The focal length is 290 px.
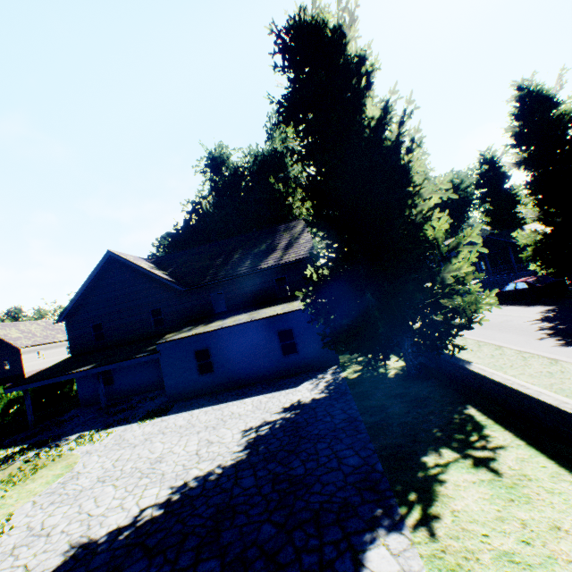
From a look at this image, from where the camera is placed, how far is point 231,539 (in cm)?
502

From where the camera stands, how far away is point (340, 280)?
35.5 ft

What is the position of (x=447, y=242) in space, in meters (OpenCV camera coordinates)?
(37.97, -10.20, 67.31)

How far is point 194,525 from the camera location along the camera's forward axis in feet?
18.4

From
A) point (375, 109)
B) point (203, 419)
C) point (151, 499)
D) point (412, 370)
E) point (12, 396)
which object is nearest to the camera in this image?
point (151, 499)

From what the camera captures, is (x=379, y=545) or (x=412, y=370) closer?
(x=379, y=545)

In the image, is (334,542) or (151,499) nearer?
(334,542)

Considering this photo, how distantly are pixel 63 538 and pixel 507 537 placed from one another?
27.6 feet

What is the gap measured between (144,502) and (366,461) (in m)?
5.35

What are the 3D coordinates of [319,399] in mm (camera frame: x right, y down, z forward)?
(1288, 4345, 10992)

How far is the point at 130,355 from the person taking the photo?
17.6m

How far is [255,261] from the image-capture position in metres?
22.5

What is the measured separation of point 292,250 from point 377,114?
13.4 metres

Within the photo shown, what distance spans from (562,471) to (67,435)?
19.1 m

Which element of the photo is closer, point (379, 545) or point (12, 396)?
point (379, 545)

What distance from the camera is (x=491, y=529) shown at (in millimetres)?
4039

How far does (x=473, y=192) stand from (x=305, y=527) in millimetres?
53381

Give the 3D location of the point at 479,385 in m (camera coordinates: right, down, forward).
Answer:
(5.37, 2.77, 7.94)

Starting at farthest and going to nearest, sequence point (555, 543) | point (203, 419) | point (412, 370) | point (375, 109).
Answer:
point (203, 419)
point (412, 370)
point (375, 109)
point (555, 543)

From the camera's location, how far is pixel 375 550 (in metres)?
4.14

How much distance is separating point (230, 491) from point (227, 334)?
1047 cm

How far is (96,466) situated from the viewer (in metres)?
9.66

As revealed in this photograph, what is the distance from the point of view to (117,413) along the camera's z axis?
16.7 metres
